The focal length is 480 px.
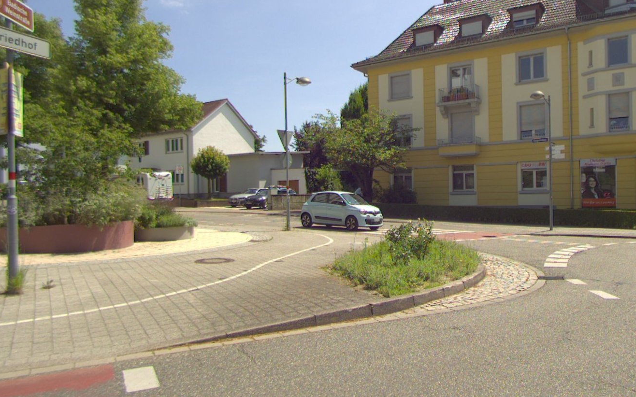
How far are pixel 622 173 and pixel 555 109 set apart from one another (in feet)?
17.0

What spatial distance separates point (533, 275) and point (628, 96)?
21091 mm

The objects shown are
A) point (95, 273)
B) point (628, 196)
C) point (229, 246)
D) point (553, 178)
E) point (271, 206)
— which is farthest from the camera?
point (271, 206)

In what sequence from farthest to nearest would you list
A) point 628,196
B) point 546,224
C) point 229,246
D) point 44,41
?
point 628,196, point 546,224, point 229,246, point 44,41

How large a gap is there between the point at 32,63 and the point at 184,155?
17215mm

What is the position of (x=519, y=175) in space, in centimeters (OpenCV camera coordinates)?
(1478, -164, 3341)

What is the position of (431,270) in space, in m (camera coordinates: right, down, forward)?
(1.88, 1.14, 7.72)

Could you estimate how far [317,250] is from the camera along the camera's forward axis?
11.0 m

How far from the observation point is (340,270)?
8.06 m

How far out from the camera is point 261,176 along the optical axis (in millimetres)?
43708

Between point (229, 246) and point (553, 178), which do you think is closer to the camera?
point (229, 246)

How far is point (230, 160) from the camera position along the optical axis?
45.2m

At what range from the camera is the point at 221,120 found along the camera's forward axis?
5002 cm

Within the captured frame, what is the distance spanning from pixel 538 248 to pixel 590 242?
8.85 feet

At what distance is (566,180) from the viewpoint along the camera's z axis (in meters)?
26.7

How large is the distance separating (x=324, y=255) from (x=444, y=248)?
2542 mm

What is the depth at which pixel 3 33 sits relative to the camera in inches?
273

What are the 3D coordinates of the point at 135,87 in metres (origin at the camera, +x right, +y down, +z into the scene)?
(-10.57, -6.27, 29.34)

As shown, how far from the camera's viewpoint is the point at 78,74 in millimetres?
24467

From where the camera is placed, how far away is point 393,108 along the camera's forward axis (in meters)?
29.9

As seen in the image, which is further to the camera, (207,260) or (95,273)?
(207,260)

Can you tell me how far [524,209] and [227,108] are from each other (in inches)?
1396

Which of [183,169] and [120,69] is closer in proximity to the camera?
[120,69]
